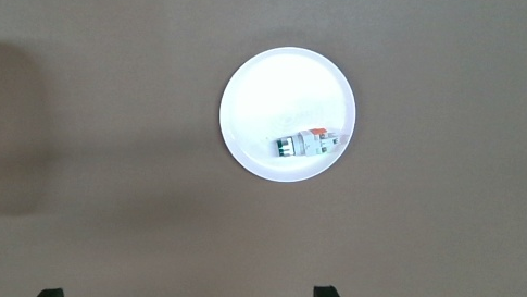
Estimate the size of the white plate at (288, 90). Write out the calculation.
Physical size: about 18.4 cm
Opposite edges: (287, 47), (287, 181)
Size in the image = 181 - 47 = 134 px
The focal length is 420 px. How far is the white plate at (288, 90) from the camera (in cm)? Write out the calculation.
Depth = focal length * physical size / size in the image = 420 * 18.4 / 134 = 57.7 cm
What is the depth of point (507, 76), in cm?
57.1
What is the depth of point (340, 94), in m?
0.578
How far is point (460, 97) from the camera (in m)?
0.579
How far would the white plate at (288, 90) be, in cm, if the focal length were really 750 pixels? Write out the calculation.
Depth = focal length * physical size / size in the image = 750 * 18.4 / 134 = 103.0 cm
